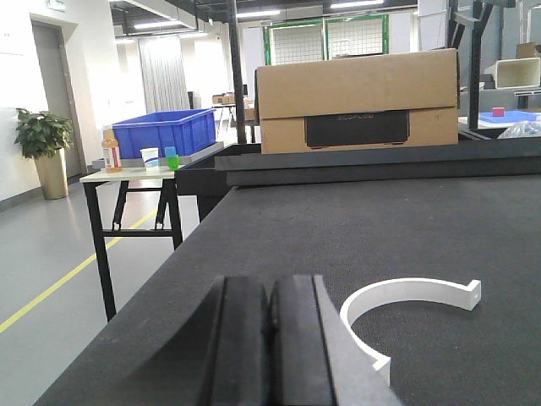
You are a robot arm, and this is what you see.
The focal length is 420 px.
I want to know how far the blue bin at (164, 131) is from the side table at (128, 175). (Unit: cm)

23.3

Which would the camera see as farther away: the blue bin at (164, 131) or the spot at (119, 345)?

blue bin at (164, 131)

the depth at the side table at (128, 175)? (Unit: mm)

1512

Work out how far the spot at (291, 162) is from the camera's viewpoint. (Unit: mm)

1006

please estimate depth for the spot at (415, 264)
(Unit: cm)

55.5

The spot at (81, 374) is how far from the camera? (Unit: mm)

399

